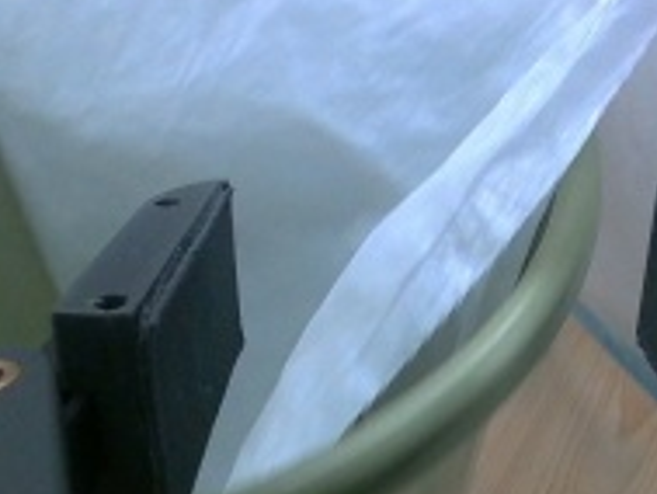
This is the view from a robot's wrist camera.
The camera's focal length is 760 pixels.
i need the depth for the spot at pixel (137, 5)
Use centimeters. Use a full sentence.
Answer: The estimated depth of the spot at pixel (137, 5) from the camera is 21.5 centimeters.
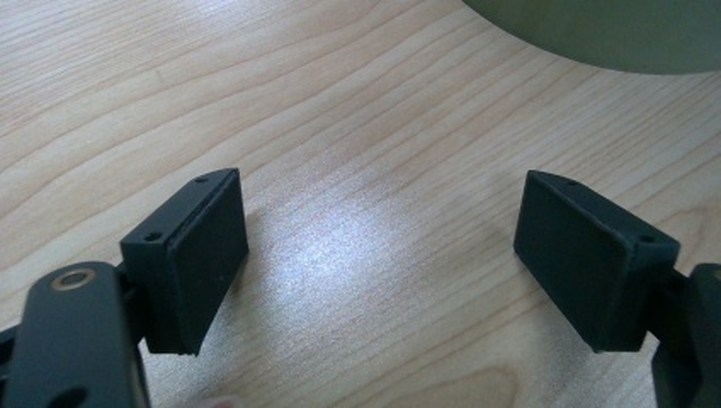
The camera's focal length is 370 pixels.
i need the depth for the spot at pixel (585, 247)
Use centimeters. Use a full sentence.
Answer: The estimated depth of the spot at pixel (585, 247) from the camera is 7.3 centimeters.
